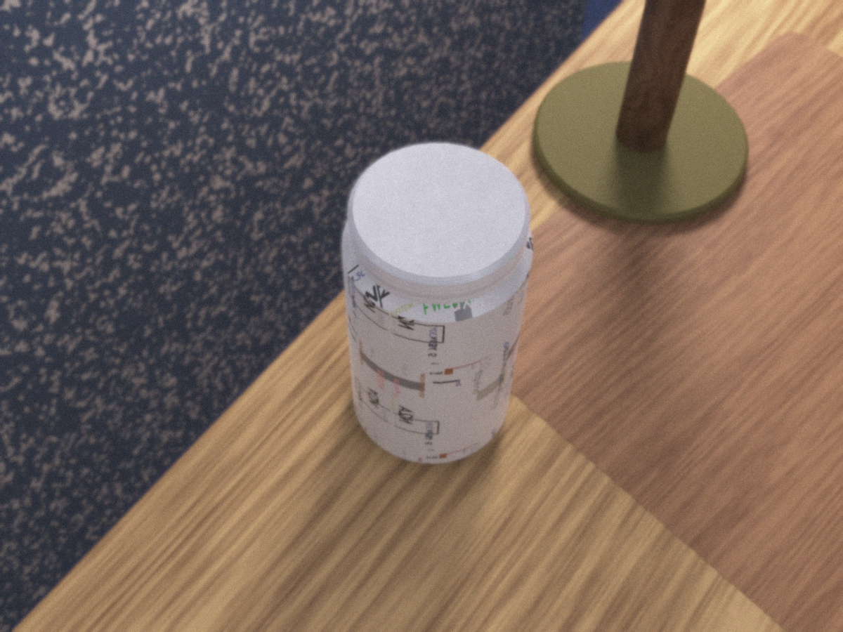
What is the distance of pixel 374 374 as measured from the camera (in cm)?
41.8

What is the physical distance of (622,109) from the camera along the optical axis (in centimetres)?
55.0

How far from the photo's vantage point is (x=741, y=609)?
1.427 ft

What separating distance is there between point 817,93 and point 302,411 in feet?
1.093

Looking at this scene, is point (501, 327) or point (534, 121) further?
point (534, 121)

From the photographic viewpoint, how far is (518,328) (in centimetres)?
41.2

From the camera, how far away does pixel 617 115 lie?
0.573 m

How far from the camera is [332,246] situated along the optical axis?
1197 mm

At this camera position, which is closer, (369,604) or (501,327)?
(501,327)

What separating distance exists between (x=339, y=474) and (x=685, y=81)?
0.946 feet

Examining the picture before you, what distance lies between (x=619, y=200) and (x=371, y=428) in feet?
0.582

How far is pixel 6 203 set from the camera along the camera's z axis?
2.435 ft

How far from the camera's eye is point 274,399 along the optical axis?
0.485 metres

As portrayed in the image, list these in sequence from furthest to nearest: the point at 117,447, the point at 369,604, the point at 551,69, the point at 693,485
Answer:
the point at 551,69 → the point at 117,447 → the point at 693,485 → the point at 369,604

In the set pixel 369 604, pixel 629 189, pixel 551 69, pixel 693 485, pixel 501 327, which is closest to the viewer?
pixel 501 327

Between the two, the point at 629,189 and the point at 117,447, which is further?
the point at 117,447

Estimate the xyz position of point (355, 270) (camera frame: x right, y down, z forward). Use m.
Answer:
(-0.023, -0.016, 0.382)

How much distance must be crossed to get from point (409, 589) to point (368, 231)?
0.507ft

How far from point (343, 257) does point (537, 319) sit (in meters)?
0.149

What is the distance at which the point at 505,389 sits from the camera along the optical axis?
1.455ft

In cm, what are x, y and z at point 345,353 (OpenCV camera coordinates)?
(-3.4, 1.7, 49.9)

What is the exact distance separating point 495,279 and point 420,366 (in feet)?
0.163

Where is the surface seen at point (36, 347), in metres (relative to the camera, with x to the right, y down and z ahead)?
(-0.299, 0.024, 0.852)
